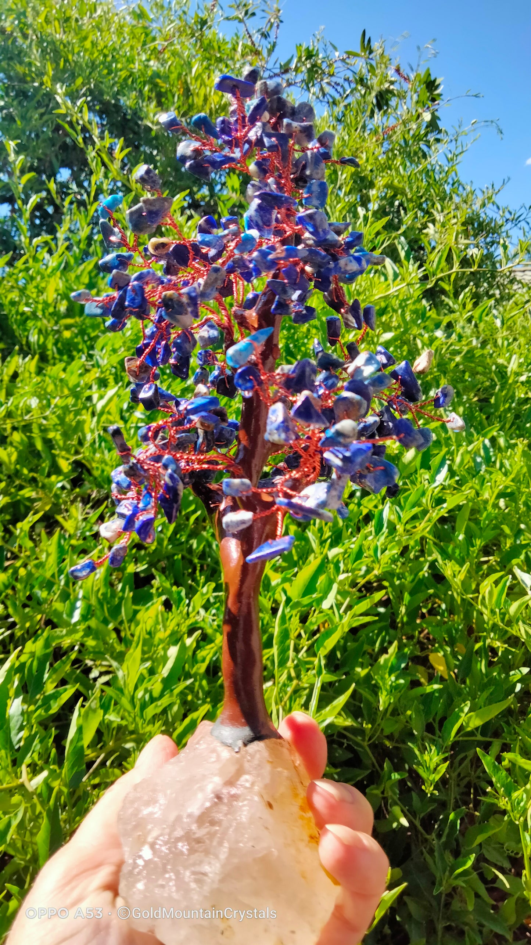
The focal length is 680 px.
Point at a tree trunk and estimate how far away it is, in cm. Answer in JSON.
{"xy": [247, 576], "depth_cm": 21.5}
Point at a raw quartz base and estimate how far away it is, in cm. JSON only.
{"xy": [225, 848], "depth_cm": 19.3}
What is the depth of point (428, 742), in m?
0.278
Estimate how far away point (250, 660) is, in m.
0.217
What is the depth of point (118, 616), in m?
0.302
